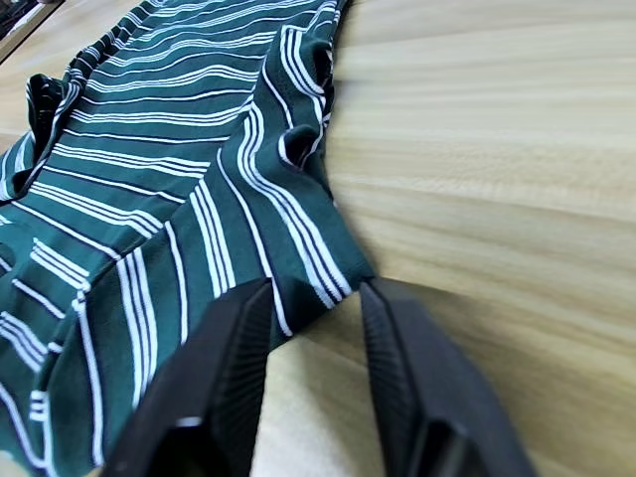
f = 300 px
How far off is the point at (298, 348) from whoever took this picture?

Approximately 10cm.

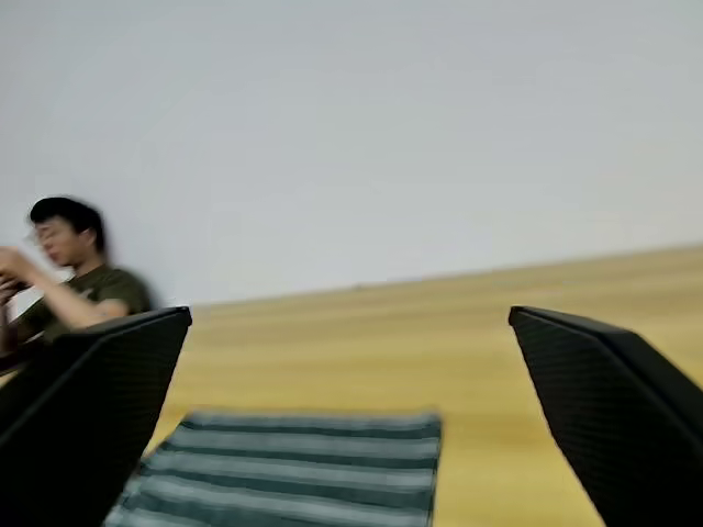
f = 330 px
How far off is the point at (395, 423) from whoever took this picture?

Approximately 31cm.

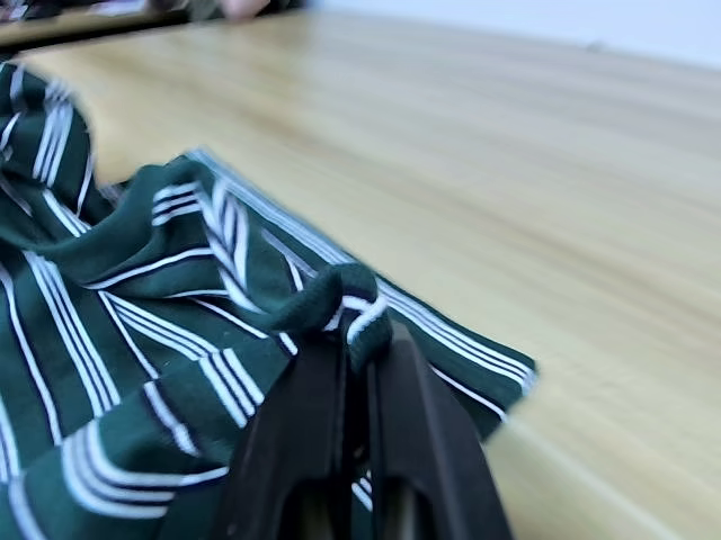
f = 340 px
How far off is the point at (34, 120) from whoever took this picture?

Approximately 19cm.

